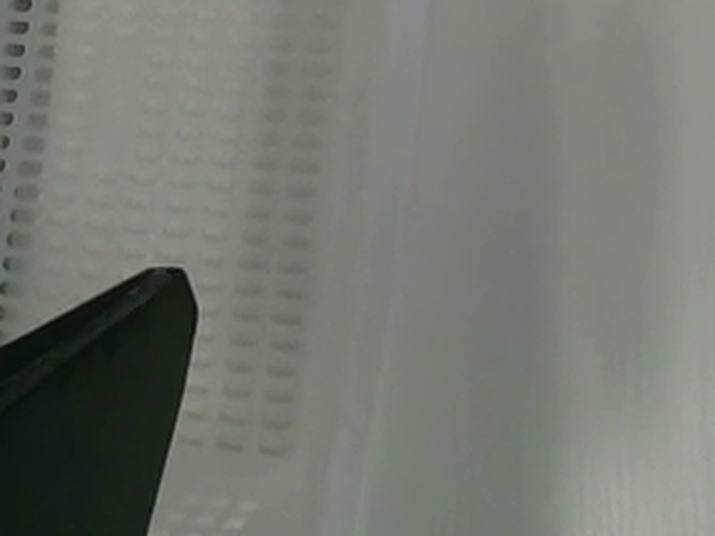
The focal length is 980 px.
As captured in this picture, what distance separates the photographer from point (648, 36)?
35.9 cm

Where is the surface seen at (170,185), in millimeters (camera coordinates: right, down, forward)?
(-72, -33, 386)

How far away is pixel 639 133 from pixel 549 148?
0.034 m

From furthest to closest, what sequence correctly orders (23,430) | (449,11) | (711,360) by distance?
(449,11) > (711,360) > (23,430)

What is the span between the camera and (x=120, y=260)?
38.7cm

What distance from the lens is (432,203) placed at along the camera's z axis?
369 millimetres

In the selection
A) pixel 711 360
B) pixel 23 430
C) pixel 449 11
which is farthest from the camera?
pixel 449 11

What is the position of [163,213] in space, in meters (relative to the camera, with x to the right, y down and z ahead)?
(-0.074, -0.022, 0.385)

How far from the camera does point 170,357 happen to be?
0.481 feet

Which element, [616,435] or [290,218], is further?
[290,218]

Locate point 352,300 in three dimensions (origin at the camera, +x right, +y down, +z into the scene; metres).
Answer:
(-0.001, 0.008, 0.273)

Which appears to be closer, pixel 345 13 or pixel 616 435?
pixel 616 435

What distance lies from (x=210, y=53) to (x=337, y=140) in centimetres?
6.3

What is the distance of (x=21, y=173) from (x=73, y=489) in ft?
1.002

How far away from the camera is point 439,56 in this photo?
14.64 inches

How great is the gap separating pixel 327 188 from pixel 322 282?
0.036 m

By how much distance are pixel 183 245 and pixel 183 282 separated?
234mm

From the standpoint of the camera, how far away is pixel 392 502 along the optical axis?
0.365 metres

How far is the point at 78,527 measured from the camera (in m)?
0.117

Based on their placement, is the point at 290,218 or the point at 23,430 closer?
the point at 23,430

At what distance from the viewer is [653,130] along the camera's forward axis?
14.03 inches

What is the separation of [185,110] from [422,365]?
135 mm

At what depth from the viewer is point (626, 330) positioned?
354 millimetres
